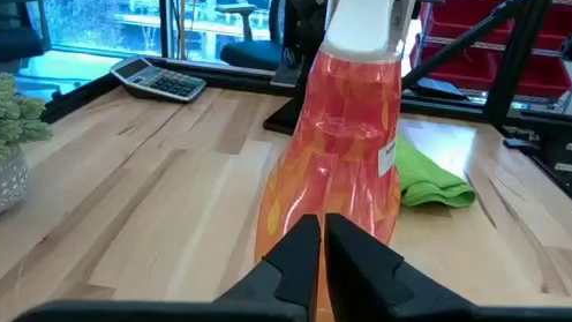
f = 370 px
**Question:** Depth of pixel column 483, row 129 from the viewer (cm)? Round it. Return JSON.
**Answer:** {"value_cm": 72}

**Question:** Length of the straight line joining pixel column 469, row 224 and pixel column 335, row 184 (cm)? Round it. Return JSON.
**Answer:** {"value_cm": 35}

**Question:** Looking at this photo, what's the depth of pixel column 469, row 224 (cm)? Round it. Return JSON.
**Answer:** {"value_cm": 43}

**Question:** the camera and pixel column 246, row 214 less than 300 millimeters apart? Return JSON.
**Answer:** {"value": false}

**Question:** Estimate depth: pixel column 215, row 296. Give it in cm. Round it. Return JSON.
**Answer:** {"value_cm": 30}

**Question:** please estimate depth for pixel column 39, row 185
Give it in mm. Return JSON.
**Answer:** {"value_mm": 400}

